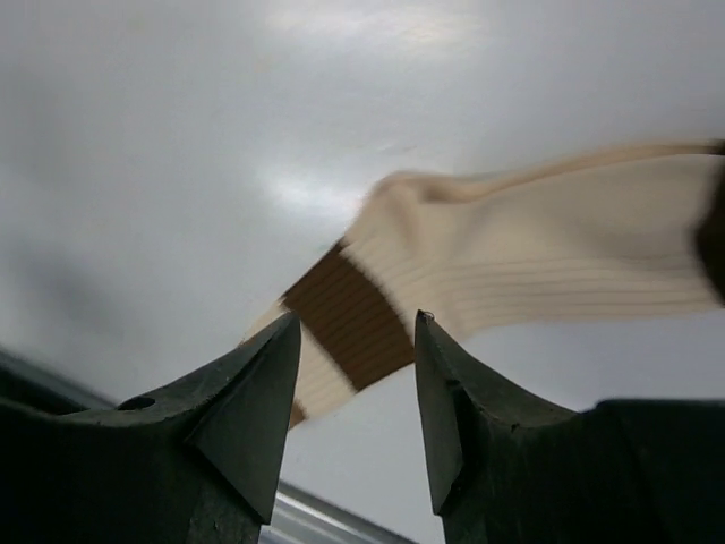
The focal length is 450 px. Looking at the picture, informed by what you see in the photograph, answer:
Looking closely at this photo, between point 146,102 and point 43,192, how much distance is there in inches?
5.68

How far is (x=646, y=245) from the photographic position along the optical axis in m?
0.205

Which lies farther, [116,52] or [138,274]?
[138,274]

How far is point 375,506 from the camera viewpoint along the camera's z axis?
0.336 metres

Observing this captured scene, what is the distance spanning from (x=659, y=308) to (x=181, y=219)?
0.957 feet

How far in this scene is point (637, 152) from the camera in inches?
7.63

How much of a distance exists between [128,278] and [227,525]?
0.320 metres

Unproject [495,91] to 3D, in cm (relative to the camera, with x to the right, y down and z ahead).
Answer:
(5.8, -8.3, 20.7)

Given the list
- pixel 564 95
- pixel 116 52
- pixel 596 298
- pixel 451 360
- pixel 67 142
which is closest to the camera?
pixel 451 360

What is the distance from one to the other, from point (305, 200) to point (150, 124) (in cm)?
12.1

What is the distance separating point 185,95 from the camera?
0.890ft

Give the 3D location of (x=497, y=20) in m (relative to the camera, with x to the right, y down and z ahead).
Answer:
(0.056, -0.111, 0.196)

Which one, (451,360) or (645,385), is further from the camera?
(645,385)

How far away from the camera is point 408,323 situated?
0.268 metres

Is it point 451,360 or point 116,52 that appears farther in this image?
point 116,52

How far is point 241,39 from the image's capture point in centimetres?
24.5

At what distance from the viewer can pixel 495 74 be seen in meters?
0.204

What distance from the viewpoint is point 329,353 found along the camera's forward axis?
300mm

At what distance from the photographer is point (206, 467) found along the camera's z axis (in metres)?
0.069

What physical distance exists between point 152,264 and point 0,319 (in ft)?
0.802

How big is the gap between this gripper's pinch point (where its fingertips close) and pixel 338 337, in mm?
146

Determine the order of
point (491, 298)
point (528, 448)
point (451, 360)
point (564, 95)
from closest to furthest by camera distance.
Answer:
point (528, 448) < point (451, 360) < point (564, 95) < point (491, 298)

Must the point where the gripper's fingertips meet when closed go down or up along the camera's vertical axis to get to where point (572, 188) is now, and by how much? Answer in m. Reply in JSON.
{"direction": "up", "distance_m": 0.057}

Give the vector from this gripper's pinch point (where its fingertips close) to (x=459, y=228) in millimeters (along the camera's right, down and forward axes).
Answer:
(52, -40, 87)

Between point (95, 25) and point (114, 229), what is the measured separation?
138 millimetres

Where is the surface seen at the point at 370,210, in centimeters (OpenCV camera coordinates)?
(0.0, -3.3, 25.2)

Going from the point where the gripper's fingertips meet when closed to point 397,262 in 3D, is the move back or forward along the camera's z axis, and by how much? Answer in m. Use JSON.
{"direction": "forward", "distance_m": 0.108}
